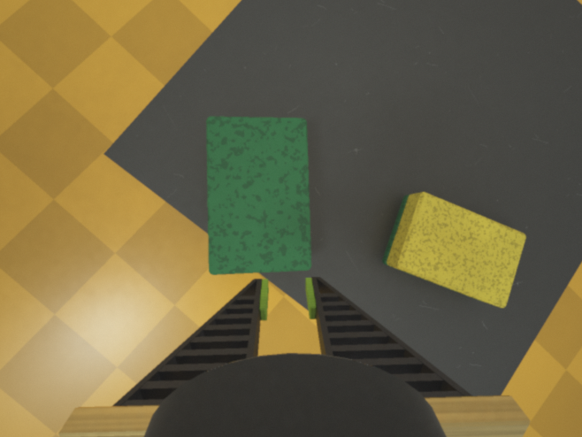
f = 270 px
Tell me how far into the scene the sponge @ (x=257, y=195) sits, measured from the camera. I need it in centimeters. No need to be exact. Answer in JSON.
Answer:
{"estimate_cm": 17}
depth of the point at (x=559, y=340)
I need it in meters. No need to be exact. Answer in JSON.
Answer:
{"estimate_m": 0.23}
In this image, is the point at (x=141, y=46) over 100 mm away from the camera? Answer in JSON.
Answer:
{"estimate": true}
